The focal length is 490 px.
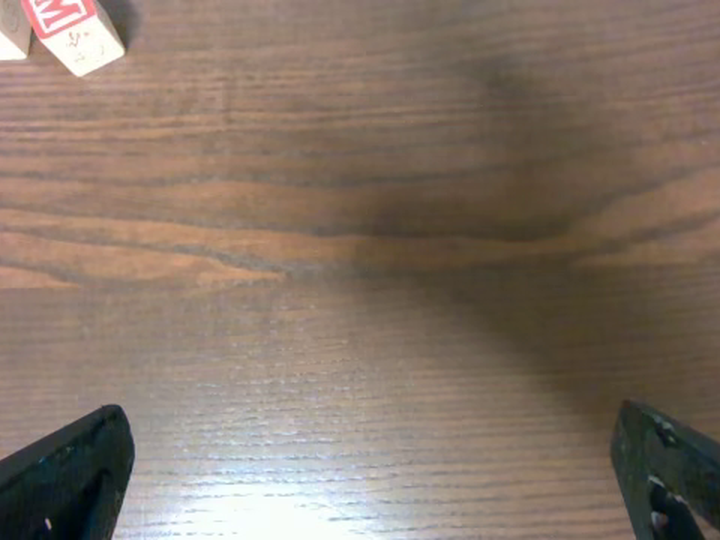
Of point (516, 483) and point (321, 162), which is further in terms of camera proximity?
point (321, 162)

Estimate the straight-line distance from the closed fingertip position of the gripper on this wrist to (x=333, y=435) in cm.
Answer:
13.4

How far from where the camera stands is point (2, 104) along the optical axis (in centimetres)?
26.0

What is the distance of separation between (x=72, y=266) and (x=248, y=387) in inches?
4.25

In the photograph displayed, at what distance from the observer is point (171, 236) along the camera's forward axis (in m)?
0.243

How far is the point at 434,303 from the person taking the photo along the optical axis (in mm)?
232

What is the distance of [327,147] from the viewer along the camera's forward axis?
250 millimetres

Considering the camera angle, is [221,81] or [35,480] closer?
[35,480]

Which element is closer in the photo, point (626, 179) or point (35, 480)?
point (35, 480)

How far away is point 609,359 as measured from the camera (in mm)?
225

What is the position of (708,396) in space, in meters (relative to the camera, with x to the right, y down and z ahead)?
(0.160, 0.058, 0.221)

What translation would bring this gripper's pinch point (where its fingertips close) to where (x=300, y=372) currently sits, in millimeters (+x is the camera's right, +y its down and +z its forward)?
(-28, 13, 133)

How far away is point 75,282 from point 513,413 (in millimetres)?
219

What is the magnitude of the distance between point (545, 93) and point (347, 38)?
10.9cm

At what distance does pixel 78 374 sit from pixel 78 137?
123 mm

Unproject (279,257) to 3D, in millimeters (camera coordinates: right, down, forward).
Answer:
(-39, -6, 239)

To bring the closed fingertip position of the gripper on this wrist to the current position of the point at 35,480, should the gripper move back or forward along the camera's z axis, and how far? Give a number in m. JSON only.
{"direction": "back", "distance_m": 0.025}

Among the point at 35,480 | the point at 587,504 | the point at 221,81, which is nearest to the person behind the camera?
the point at 35,480

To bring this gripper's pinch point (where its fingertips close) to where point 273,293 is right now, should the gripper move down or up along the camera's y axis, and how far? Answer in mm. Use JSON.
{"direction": "up", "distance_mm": 23}

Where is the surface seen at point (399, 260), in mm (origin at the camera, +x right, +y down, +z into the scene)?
(19, -5, 237)

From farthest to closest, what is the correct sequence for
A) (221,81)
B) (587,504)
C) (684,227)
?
(221,81) > (684,227) > (587,504)

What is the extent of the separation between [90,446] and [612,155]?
0.833 feet

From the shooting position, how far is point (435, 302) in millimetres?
233

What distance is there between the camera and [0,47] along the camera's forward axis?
0.255 meters

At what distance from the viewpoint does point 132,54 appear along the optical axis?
264 mm

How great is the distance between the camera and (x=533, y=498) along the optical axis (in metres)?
0.214
